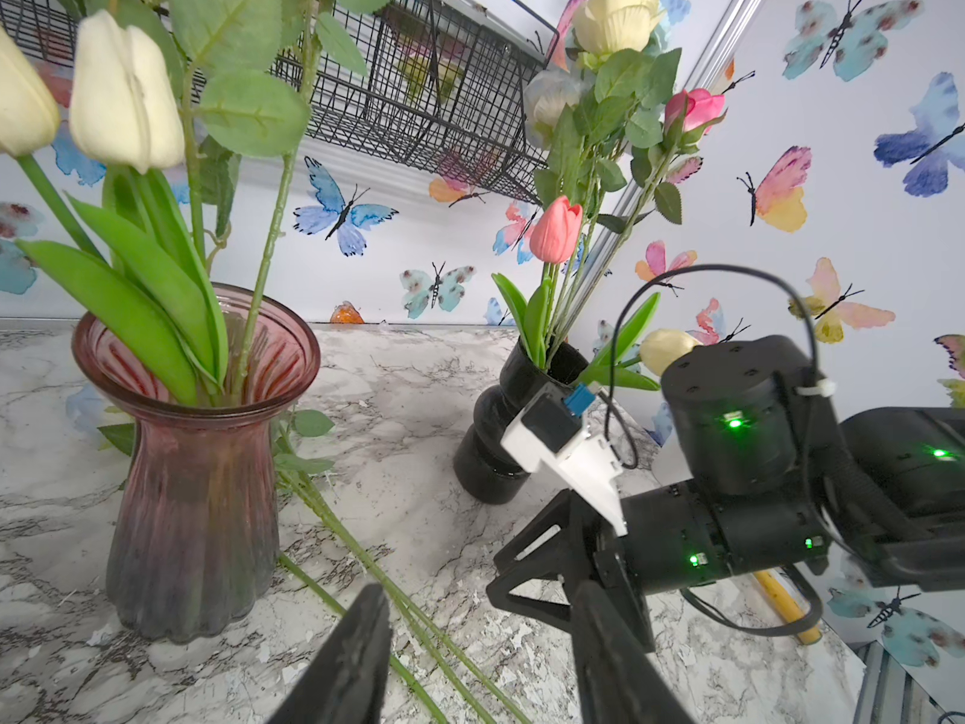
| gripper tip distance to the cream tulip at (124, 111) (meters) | 0.18 |
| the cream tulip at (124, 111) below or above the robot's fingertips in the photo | above |
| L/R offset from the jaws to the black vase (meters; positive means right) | 0.02 |
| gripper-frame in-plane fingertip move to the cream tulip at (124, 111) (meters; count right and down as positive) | [-0.12, -0.10] |
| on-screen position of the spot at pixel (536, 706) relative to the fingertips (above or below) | below |
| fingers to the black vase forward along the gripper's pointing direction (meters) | 0.30 |
